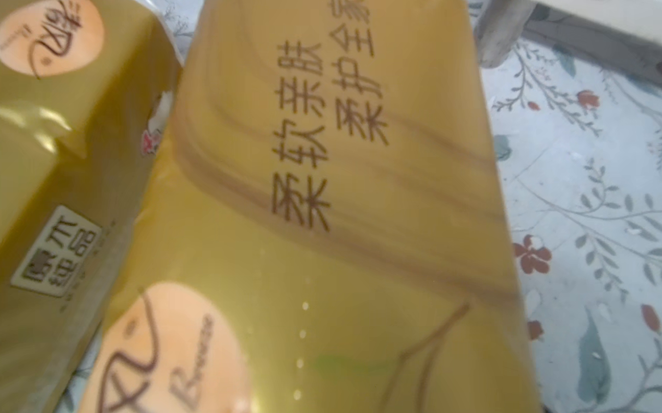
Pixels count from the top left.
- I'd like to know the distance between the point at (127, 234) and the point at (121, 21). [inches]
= 3.0
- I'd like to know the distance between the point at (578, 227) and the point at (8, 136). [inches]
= 8.6
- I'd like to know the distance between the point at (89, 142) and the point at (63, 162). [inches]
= 0.4
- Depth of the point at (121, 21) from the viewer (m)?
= 0.111
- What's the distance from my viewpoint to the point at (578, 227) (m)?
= 0.168
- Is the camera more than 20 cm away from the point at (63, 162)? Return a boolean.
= false
